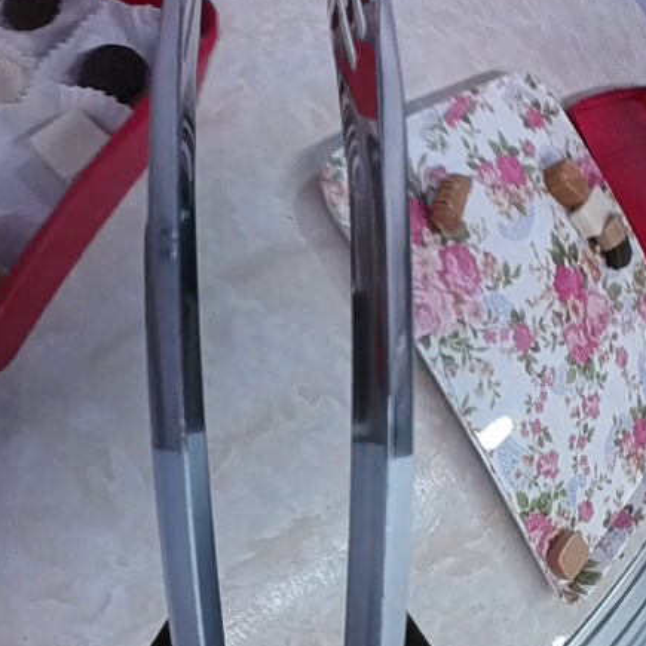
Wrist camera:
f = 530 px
Operator: To centre the white crinkled liner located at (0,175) in the photo, should the camera be panned right or left? Return JSON.
Robot: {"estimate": "left"}
Operator: If a tool sits on the right side of the white block located at (73,140) in the camera's view and pushes it sideways, will the white block located at (73,140) move away from the gripper? Return JSON.
Robot: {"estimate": "yes"}
